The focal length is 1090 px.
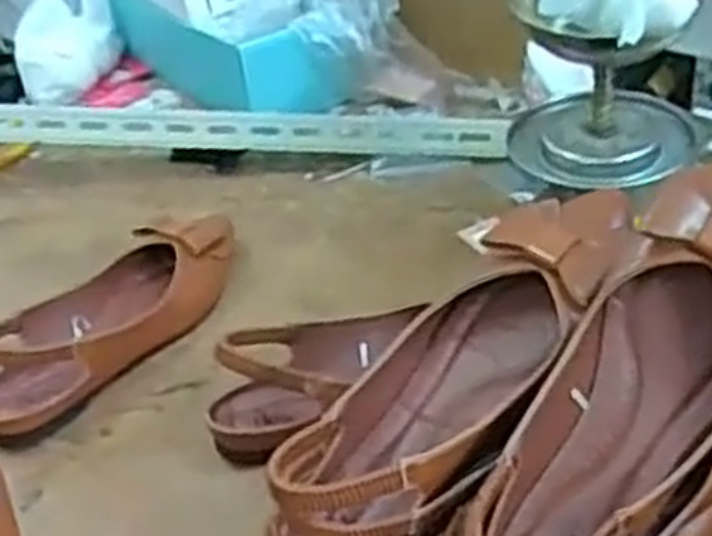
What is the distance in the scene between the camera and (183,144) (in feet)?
3.33

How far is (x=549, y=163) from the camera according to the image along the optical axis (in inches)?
31.19

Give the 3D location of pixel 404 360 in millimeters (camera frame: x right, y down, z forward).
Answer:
(26, 50, 592)

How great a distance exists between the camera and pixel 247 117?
1016mm

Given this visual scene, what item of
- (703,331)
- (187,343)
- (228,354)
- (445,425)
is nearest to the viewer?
(703,331)

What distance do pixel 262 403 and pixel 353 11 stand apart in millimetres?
469

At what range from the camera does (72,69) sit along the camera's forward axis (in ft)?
3.82

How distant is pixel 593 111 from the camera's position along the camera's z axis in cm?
80.0

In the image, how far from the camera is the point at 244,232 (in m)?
0.96

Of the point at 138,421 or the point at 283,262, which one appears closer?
the point at 138,421

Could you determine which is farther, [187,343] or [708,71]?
[708,71]

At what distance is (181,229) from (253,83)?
0.771 ft

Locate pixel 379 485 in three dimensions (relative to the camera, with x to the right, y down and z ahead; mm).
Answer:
(11, 104, 516)

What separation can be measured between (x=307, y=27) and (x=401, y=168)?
0.17 meters

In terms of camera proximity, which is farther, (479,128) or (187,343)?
(479,128)

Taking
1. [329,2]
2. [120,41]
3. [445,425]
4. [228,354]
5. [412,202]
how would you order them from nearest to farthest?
[445,425] → [228,354] → [412,202] → [329,2] → [120,41]

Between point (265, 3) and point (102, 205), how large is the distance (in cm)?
25.6

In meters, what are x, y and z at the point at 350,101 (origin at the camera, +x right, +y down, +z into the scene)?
(-0.004, -0.164, 1.103)

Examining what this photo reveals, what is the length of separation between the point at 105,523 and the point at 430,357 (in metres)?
0.26

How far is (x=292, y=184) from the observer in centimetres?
102.1

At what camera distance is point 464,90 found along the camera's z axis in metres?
1.13

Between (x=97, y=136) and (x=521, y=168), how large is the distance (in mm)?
425

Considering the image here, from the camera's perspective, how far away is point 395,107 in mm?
1097
